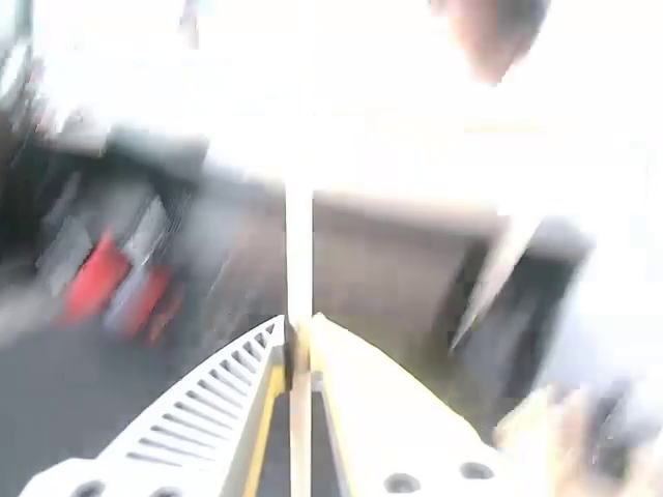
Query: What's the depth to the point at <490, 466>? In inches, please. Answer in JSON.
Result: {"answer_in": 2.9}
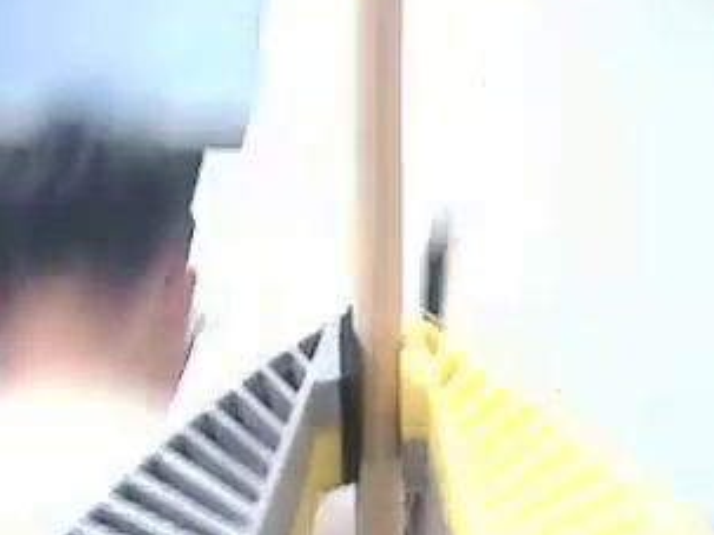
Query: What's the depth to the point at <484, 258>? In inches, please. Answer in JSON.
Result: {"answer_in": 78.3}
